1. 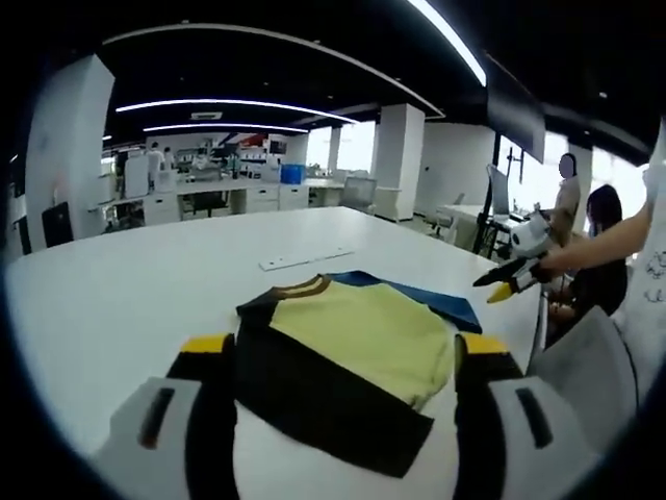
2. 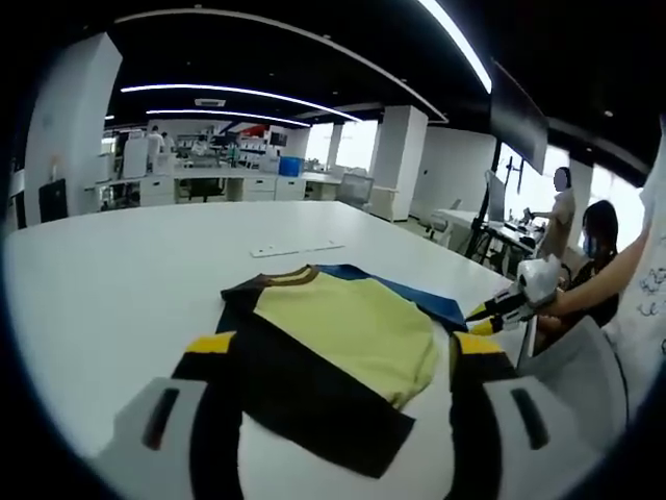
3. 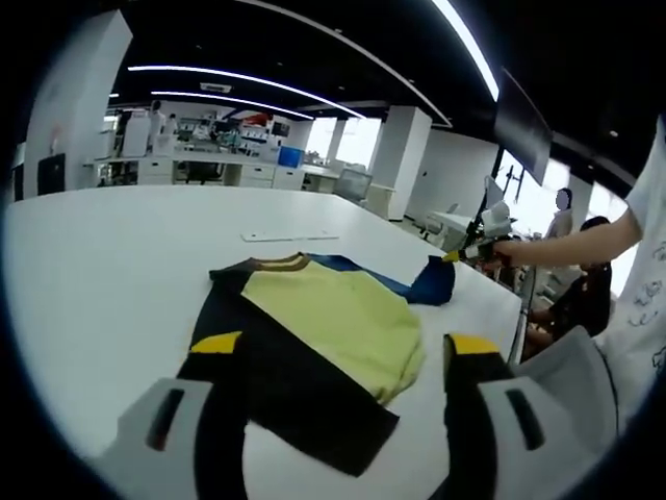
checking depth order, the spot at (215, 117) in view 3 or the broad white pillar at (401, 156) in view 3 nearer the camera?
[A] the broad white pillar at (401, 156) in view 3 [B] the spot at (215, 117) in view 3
A
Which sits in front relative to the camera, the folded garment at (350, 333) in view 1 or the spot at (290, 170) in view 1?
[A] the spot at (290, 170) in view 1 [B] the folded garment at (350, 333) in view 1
B
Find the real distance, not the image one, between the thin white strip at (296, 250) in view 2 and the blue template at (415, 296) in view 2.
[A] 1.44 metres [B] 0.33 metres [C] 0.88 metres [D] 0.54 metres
B
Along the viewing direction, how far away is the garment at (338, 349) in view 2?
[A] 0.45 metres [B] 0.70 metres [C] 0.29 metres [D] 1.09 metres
C
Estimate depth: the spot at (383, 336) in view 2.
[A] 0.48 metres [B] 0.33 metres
B
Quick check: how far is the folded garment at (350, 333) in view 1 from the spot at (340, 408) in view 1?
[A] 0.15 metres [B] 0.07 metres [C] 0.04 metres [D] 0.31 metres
A
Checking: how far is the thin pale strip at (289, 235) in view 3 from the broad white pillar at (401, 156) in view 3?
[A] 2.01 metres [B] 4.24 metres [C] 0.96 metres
B
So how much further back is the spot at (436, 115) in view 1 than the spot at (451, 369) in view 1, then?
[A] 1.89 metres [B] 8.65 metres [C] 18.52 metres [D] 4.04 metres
D
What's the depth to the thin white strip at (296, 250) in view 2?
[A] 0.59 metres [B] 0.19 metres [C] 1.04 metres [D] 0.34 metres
A
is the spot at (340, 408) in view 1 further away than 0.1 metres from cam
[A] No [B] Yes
B
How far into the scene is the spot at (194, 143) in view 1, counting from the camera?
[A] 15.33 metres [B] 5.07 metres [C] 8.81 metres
B
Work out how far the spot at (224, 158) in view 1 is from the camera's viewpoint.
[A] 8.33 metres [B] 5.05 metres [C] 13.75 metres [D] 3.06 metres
B
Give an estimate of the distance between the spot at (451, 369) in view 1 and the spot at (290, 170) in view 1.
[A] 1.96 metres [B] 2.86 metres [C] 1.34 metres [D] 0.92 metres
B
